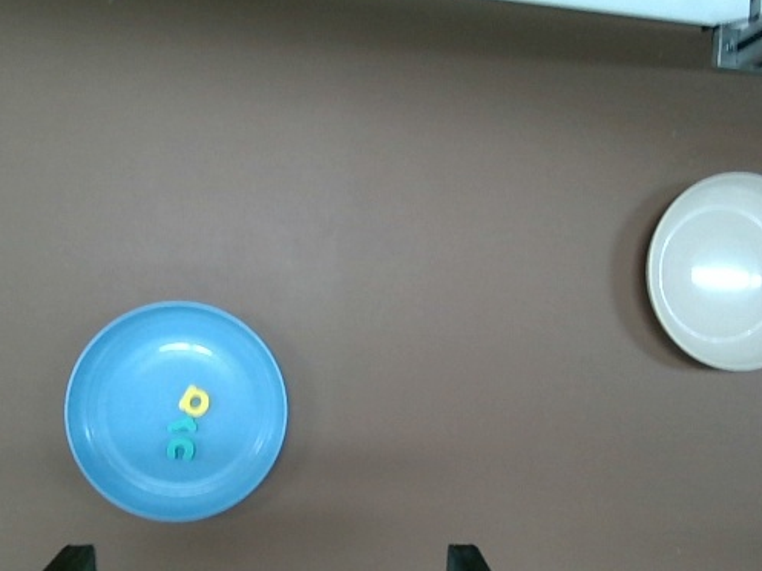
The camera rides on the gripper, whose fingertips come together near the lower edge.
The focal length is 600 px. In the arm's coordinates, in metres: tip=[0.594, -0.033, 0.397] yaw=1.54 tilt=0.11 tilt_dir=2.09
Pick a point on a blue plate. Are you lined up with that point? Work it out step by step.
Blue plate: at (175, 402)
Where the gripper would land: (263, 385)
Error right in the image ~ -0.082 m
Error up in the image ~ -0.015 m
Image right, in the arm's axes = (cos(yaw), sin(yaw)) = (cos(1.54), sin(1.54)) = (0.031, 1.000)
Image up, in the arm's axes = (-sin(yaw), cos(yaw)) = (-1.000, 0.031)
Move = error right * image right + error up * image up = -0.082 * (0.031, 1.000) + (-0.015) * (-1.000, 0.031) = (0.012, -0.082) m
New position = tip + move = (0.594, -0.033) + (0.012, -0.082) = (0.606, -0.115) m
Length of the move = sqrt(0.012**2 + (-0.082)**2) = 0.083 m
Lined up (within 0.02 m)? 0.083 >= 0.02, so no
